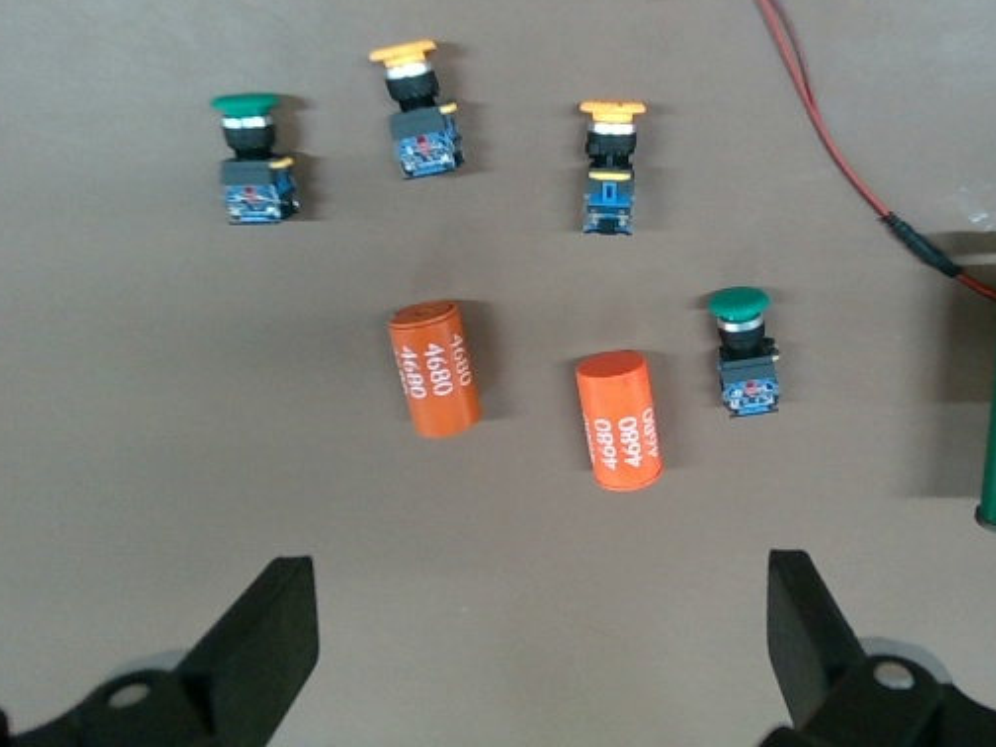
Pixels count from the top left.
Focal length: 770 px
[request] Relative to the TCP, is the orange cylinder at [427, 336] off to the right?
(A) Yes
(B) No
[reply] (B) No
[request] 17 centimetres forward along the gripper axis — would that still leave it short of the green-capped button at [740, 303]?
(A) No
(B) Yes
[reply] (B) Yes
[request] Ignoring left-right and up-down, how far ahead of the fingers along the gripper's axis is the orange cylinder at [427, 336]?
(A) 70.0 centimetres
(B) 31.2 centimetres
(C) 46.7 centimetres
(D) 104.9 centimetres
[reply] (B) 31.2 centimetres
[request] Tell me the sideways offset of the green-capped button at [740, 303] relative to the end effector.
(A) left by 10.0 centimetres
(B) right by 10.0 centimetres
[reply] (B) right by 10.0 centimetres
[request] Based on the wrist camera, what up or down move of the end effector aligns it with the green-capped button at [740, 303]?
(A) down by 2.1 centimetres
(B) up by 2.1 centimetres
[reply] (B) up by 2.1 centimetres
